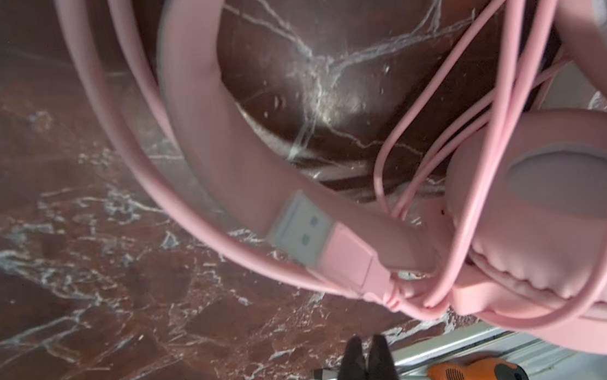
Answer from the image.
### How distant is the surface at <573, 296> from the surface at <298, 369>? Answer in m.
0.185

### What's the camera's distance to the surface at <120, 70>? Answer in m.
0.126

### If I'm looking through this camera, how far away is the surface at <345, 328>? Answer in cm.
23.7

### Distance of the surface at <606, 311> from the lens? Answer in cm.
10.0

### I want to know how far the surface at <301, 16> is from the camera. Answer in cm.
12.6

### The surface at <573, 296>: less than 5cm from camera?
No.

